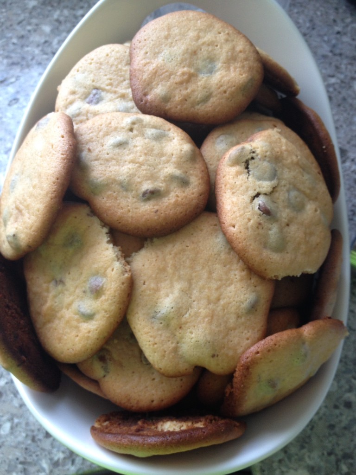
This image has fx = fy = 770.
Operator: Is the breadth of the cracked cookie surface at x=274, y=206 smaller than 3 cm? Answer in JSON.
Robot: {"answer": false}
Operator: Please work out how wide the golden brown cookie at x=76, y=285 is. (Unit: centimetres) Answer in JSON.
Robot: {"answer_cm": 5.2}
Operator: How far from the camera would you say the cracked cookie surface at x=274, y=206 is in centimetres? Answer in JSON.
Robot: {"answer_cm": 38.2}
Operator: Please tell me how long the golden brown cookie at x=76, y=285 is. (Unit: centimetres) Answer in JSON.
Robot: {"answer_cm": 8.0}
